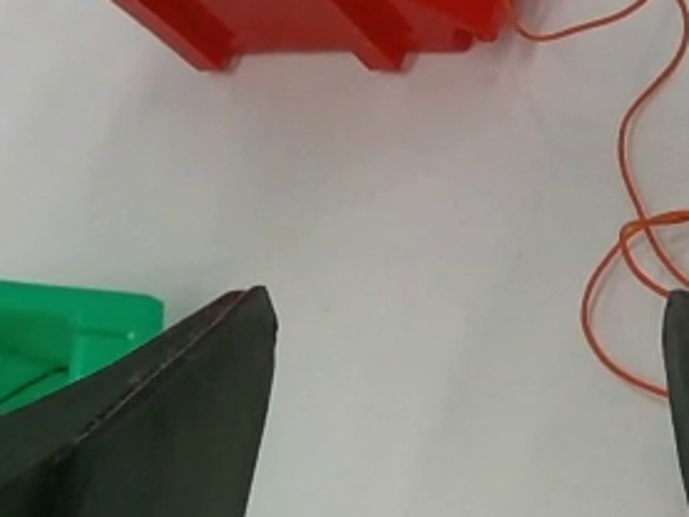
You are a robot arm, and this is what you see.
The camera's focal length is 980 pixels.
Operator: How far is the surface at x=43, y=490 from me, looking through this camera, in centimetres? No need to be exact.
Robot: 8
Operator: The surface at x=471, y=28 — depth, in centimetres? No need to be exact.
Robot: 32
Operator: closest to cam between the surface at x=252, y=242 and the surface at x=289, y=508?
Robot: surface at x=289, y=508
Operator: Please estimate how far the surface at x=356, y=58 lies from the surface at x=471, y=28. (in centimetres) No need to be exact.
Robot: 6
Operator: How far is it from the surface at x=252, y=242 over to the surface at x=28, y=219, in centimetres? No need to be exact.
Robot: 13
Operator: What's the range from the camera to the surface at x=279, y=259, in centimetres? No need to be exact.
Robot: 37
